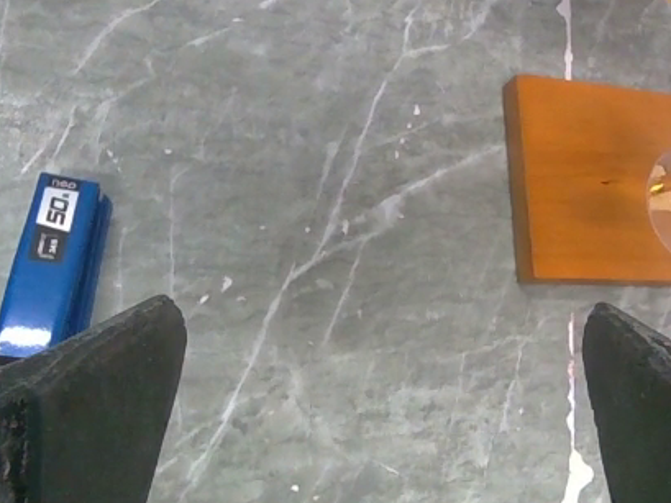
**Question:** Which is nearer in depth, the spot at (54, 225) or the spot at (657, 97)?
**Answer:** The spot at (54, 225).

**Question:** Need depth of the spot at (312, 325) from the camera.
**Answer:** 356 mm.

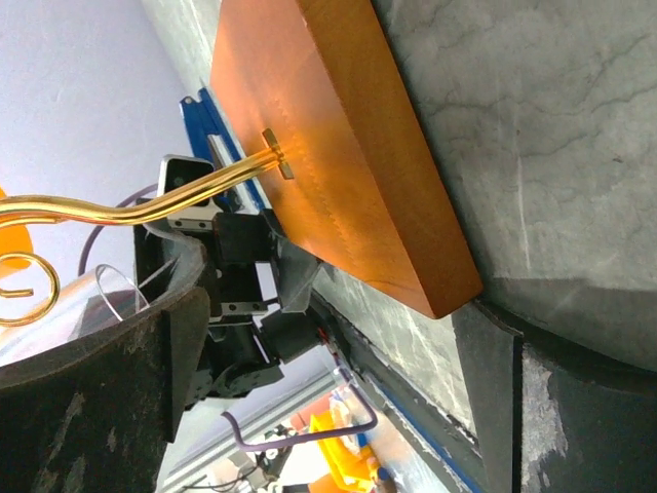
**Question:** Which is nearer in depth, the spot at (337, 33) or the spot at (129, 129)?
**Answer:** The spot at (337, 33).

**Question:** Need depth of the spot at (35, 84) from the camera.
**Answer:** 668 mm.

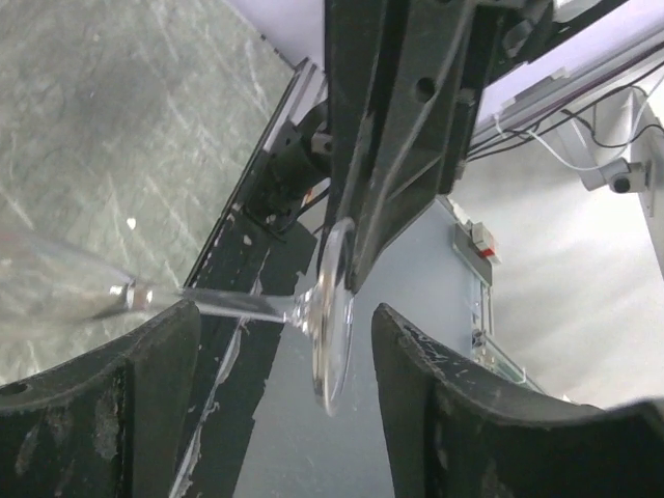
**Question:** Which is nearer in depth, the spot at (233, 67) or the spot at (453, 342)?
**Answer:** The spot at (233, 67).

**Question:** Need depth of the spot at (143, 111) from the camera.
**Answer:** 468 mm.

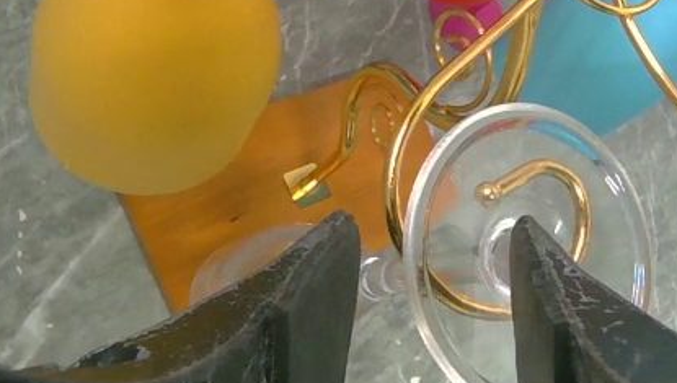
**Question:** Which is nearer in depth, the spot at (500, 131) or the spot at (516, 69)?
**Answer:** The spot at (500, 131).

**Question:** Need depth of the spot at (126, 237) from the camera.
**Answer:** 449 mm.

